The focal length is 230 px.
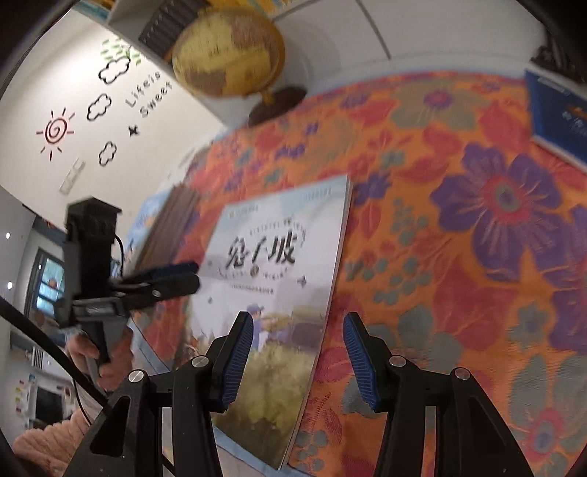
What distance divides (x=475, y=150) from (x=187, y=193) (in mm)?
393

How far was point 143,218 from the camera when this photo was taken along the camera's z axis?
0.360m

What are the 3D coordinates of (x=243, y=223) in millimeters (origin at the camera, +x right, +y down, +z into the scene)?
(-56, -40, 237)

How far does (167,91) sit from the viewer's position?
1.238 metres

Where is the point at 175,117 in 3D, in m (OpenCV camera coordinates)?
(-0.979, -1.150, 1.368)

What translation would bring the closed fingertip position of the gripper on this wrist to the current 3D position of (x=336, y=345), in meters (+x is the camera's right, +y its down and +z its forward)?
(0.024, 0.017, 0.004)

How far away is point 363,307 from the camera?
134mm

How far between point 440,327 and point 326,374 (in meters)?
0.074

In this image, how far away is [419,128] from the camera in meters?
0.163

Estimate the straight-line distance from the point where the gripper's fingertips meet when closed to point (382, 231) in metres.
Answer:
0.083

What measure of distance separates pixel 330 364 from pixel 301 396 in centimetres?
3.0

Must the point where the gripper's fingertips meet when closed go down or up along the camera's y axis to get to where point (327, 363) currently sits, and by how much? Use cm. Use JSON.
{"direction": "down", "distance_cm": 2.8}

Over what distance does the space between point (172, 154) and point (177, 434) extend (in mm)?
1883

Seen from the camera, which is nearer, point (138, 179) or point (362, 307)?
point (362, 307)

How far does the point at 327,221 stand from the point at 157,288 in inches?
5.79

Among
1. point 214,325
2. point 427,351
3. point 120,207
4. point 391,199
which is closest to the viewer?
point 427,351

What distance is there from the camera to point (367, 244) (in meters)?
0.150

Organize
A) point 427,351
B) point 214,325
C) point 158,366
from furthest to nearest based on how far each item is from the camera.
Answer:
point 158,366
point 214,325
point 427,351

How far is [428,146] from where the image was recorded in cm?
15.1

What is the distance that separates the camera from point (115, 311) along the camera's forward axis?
125 mm

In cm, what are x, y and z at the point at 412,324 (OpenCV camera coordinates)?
(6.6, 3.7, 11.3)

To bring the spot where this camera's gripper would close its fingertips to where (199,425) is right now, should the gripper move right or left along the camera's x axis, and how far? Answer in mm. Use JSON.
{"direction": "left", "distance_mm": 28}

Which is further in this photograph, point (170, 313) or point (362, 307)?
point (170, 313)

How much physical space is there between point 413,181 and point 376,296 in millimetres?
93

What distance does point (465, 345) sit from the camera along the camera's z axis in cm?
9.0

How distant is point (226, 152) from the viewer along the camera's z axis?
371 millimetres
